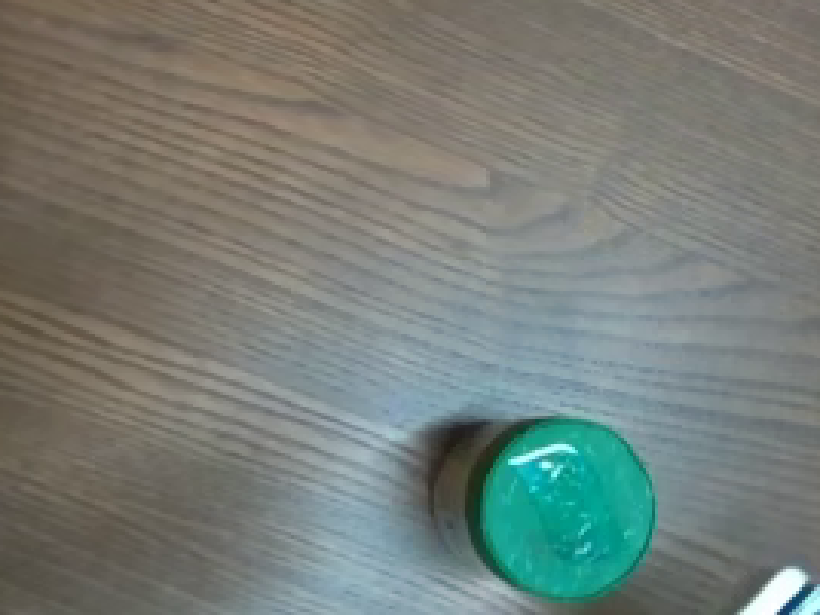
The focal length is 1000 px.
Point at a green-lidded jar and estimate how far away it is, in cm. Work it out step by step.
Position in the image: (543, 478)
Opposite edges: (543, 420), (543, 595)
Apparent span = 595 − 420 = 175 px
Physical span ≈ 6.2 cm
Distance = focal length × physical span ÷ apparent span = 1000 × 6.2 ÷ 175 = 35.4 cm
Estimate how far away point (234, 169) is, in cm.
42.3
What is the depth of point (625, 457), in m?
0.355
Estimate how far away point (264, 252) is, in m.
0.424
